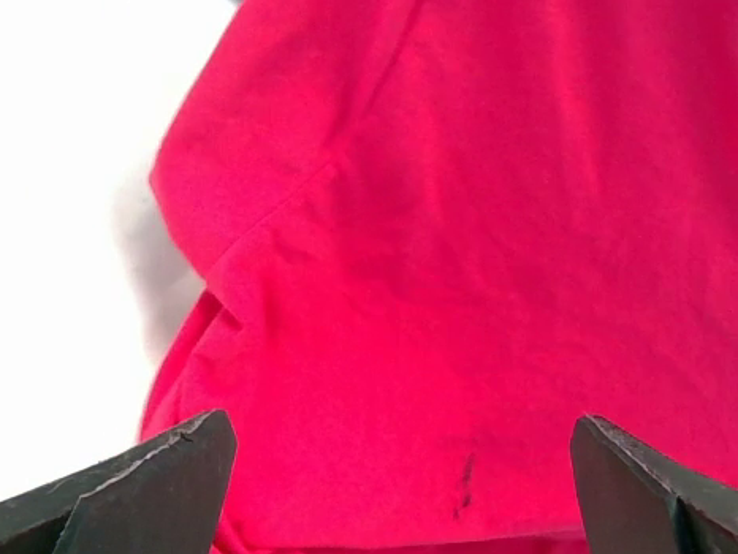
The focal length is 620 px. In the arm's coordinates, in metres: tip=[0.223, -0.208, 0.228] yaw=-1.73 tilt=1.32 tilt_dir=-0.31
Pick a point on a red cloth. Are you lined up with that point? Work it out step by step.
Red cloth: at (485, 208)
Going straight down, the gripper lands at: (204, 526)
Gap right in the image ≈ 0.076 m
Gap up in the image ≈ 0.133 m
Image right, in the arm's axes = (cos(yaw), sin(yaw)) = (cos(-1.73), sin(-1.73)) = (-0.159, -0.987)
Image up, in the arm's axes = (-sin(yaw), cos(yaw)) = (0.987, -0.159)
Move = gap right · image right + gap up · image up = 0.076 · (-0.159, -0.987) + 0.133 · (0.987, -0.159) = (0.119, -0.096) m
Goal = tip + move = (0.223, -0.208) + (0.119, -0.096) = (0.342, -0.304) m
Length of the move = √(0.119² + (-0.096)²) = 0.153 m
Lined up (within 0.02 m)? 0.153 ≥ 0.02, so no
